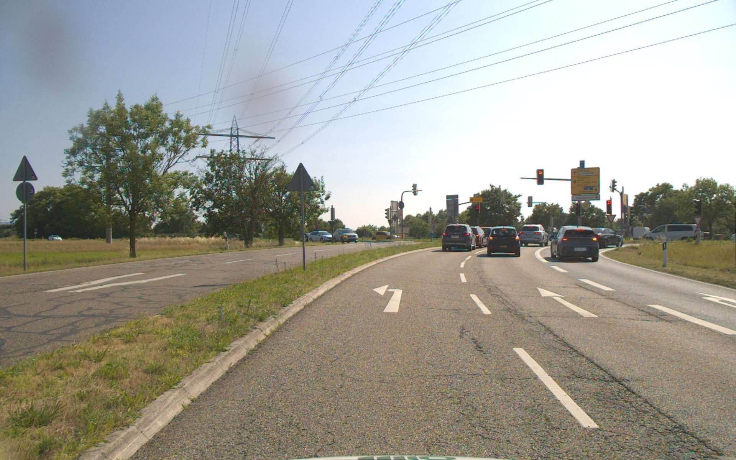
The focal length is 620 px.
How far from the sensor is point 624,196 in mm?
69855

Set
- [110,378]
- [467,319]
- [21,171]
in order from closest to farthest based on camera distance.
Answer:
[110,378] < [467,319] < [21,171]

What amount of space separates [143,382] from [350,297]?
24.9 ft

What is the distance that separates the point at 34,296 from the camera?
1264cm

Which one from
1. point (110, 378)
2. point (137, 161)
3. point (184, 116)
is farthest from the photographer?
point (184, 116)

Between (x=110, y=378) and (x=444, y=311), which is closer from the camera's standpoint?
(x=110, y=378)

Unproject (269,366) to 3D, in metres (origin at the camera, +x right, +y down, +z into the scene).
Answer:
(-1.11, 1.42, 6.59)

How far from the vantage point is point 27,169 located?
1904 centimetres

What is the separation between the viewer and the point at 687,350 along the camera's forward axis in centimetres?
767

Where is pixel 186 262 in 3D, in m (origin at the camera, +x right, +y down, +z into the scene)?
(-7.02, 1.29, 23.17)

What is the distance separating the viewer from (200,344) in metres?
6.82

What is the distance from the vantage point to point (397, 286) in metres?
14.9

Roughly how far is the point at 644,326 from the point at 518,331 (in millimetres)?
2177

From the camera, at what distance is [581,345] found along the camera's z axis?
805cm

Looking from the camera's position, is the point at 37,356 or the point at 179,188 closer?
the point at 37,356

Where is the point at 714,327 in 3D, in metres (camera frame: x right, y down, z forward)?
(5.19, 1.48, 9.43)

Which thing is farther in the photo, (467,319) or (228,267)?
(228,267)

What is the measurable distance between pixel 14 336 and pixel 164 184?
2011 cm

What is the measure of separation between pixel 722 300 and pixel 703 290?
2.00 m

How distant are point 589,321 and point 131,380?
7.14 m

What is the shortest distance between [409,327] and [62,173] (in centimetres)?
2415

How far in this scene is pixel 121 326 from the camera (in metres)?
7.97

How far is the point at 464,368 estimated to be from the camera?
21.6ft
